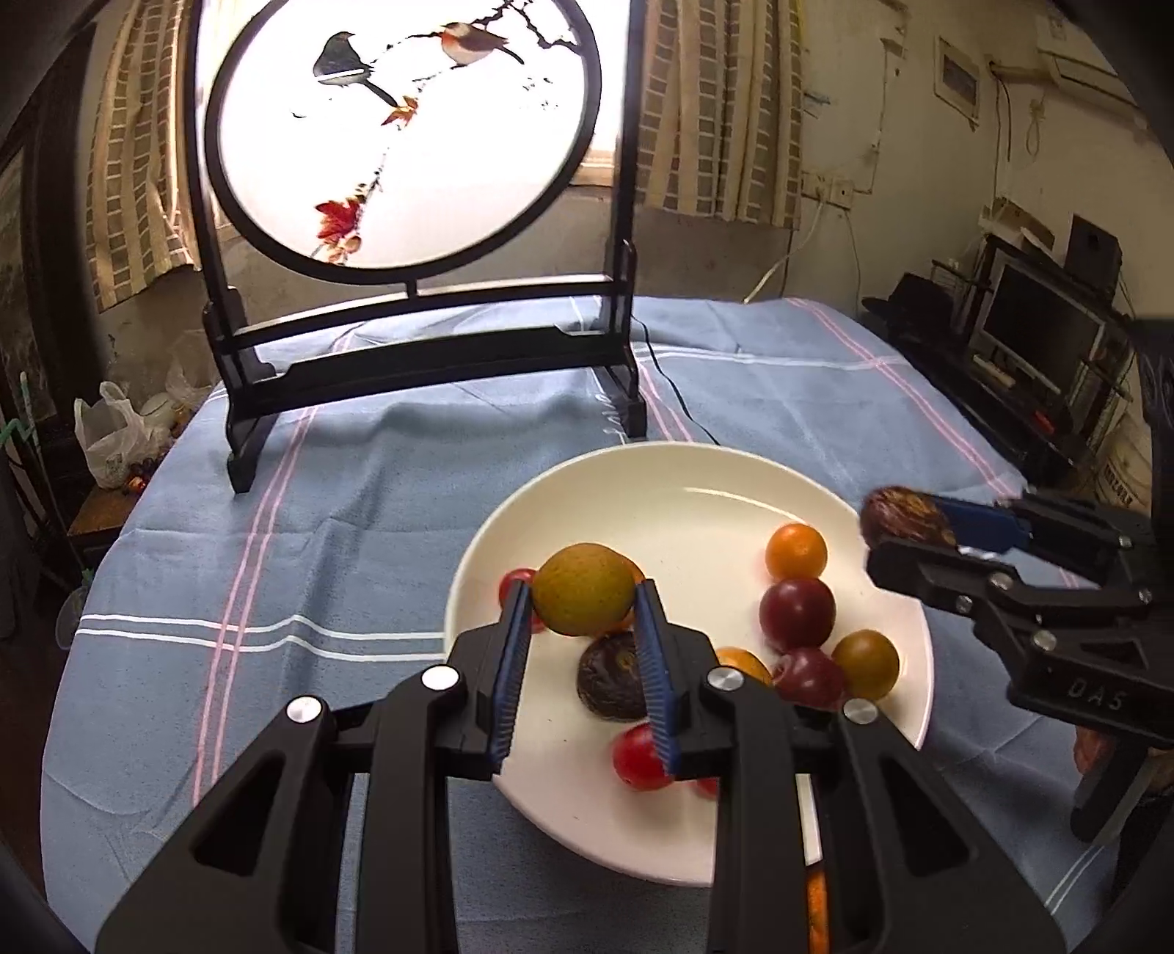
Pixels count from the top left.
> depth of the dark brown fruit at pixel [894, 511]
(A) 1 cm
(B) 12 cm
(C) 6 cm
(D) 3 cm
(B)
> From this vantage point, how far off is the black stand at pixel [258, 392]?
(A) 61 cm
(B) 9 cm
(C) 17 cm
(D) 32 cm
(D)
> I'd like to know the width of the yellow-green round fruit at pixel [585, 588]. Roughly is fine.
3 cm
> Work out how far the yellow-green round fruit at pixel [585, 588] is from the dark brown fruit at pixel [894, 511].
(A) 15 cm
(B) 11 cm
(C) 7 cm
(D) 5 cm
(B)
> Ranking the white plate and the yellow-green round fruit at pixel [585, 588] by distance from the camera, which comes out farther?
(A) the yellow-green round fruit
(B) the white plate
(B)
